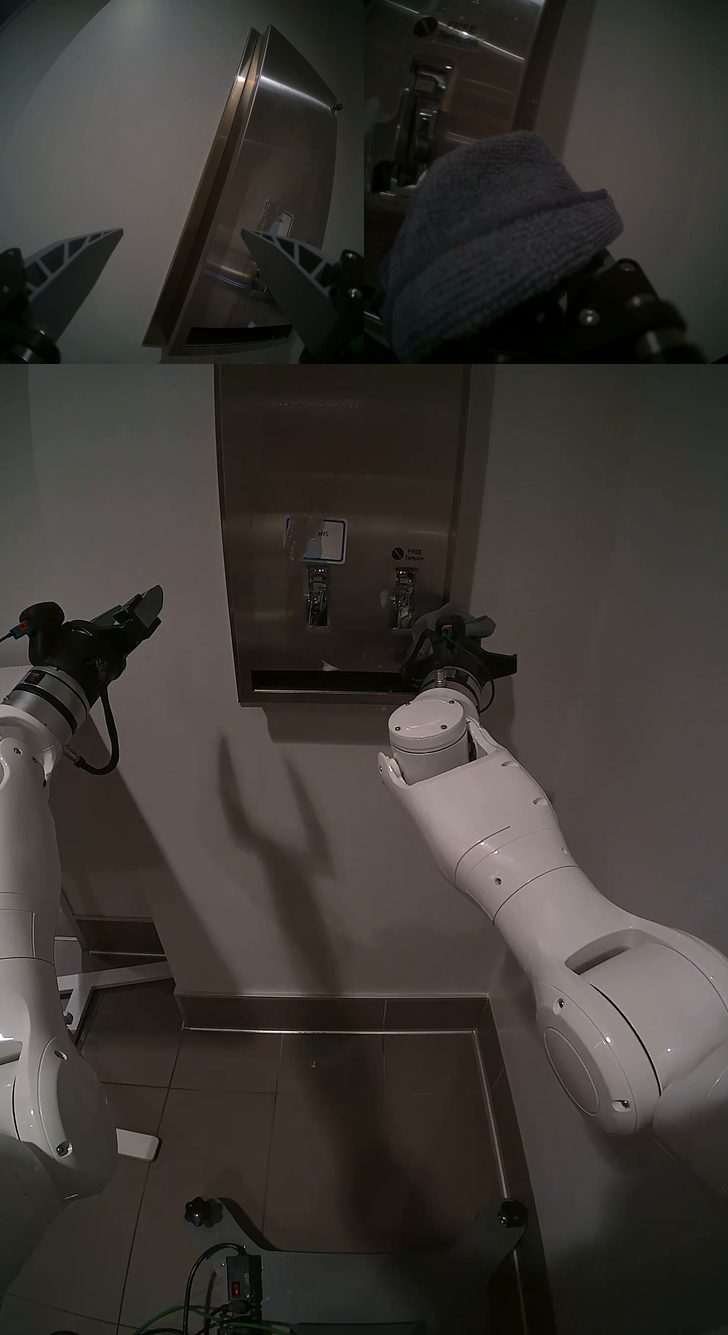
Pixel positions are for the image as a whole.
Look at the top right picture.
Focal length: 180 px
What's the depth of the panel seen at 483,89 in this frame? I need it in centimetres.
=> 10.2 centimeters
What's the depth of the cloth seen at 504,216 in this frame? I need it in centimetres.
=> 6.3 centimeters
What's the depth of point 507,95 in this frame? I need it in centimetres.
=> 10.6 centimeters
What's the depth of point 439,31 in this frame? I need it in centimetres.
=> 9.1 centimeters
What's the depth of point 684,125 in this frame? I need it in centimetres.
=> 21.8 centimeters
What's the depth of point 495,36 in this frame? I need it in centimetres.
=> 9.9 centimeters
